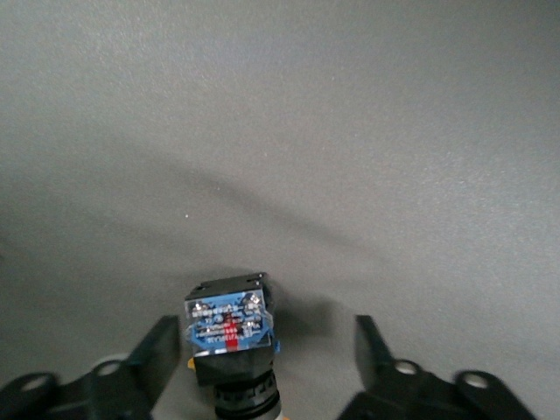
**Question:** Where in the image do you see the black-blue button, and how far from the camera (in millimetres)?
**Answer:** <230, 331>, 138 millimetres

